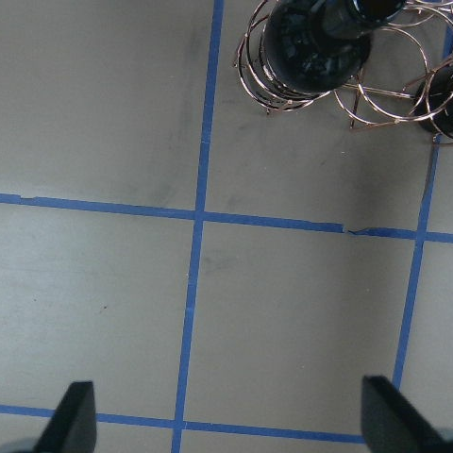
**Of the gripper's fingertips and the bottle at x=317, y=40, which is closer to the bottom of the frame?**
The gripper's fingertips are closer to the bottom edge than the bottle at x=317, y=40.

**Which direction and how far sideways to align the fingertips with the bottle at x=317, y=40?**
It comes to 6.3 centimetres right.

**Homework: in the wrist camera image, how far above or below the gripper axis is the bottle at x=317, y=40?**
Around 16.1 centimetres up, I think.

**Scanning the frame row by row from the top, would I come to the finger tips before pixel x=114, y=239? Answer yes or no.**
No.

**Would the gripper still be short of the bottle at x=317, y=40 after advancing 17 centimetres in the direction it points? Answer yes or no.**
no

